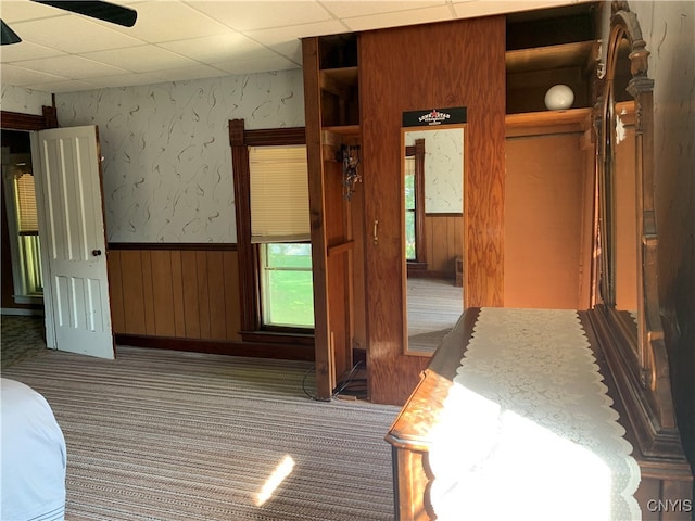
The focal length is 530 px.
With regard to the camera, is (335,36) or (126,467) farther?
(335,36)

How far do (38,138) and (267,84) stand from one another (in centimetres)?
231

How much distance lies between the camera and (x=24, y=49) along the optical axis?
3.55 metres

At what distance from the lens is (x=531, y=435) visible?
1.16 meters

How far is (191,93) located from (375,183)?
7.33ft

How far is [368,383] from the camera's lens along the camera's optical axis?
360 cm

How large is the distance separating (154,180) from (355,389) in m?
2.71

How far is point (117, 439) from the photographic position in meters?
3.20

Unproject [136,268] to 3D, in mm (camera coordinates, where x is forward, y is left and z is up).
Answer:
(5082, 2044, -79)

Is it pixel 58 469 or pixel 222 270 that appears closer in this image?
pixel 58 469

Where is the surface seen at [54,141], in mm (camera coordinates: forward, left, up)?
(4855, 2706, 1099)

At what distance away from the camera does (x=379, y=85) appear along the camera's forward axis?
330cm

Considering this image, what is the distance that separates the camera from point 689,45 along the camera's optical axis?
1307 millimetres

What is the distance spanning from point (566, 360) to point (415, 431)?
0.64 metres

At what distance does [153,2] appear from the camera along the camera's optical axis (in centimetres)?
274

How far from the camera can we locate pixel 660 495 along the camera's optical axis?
107cm

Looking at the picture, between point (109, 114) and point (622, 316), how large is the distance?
15.9 feet

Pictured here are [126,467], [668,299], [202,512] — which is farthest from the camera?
[126,467]

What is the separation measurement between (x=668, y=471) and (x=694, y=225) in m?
0.59

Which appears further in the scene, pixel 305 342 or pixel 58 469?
pixel 305 342

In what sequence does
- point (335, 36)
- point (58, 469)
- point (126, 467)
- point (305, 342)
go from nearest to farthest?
point (58, 469) < point (126, 467) < point (335, 36) < point (305, 342)

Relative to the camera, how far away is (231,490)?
2.60 meters

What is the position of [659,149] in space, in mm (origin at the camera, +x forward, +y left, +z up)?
(1561, -928, 331)
